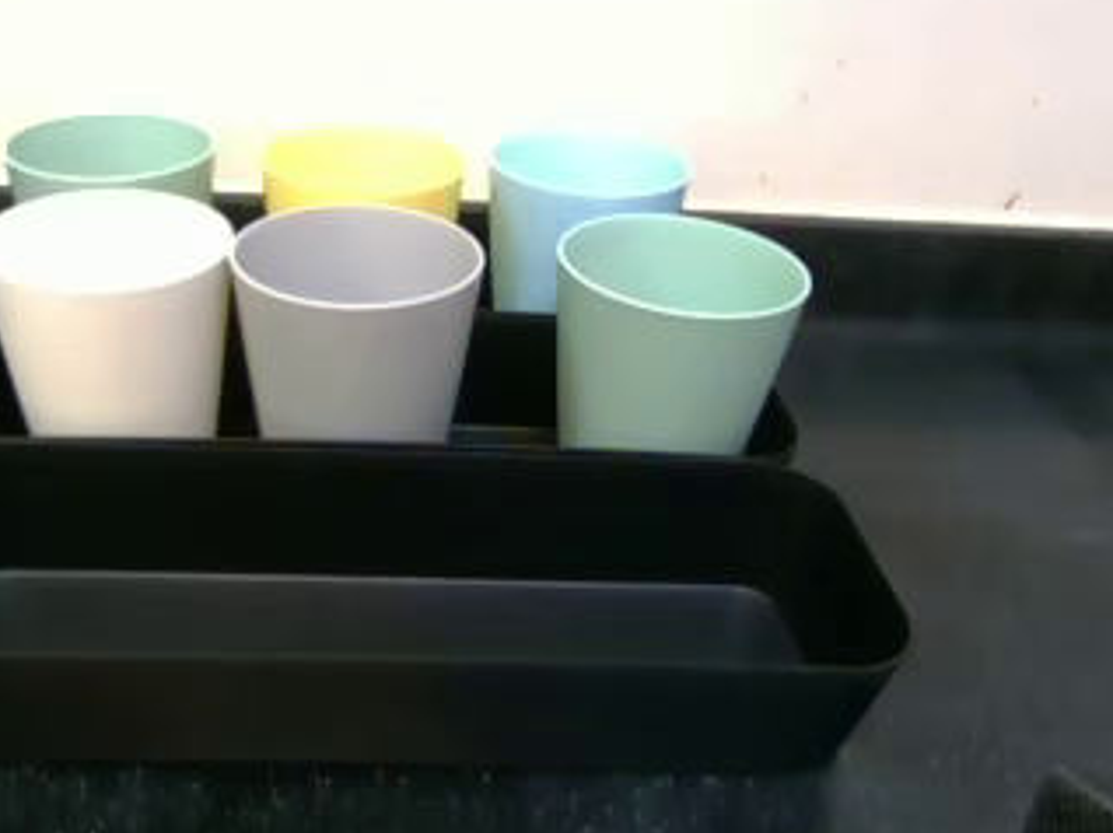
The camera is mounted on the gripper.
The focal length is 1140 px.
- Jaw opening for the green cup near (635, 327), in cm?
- 6.9 cm
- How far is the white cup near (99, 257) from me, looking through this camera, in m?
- 0.371 m
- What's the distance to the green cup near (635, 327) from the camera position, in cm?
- 33.8 cm
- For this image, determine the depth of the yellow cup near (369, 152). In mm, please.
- 467 mm
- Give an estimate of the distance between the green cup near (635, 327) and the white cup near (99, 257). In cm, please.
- 17.4 cm
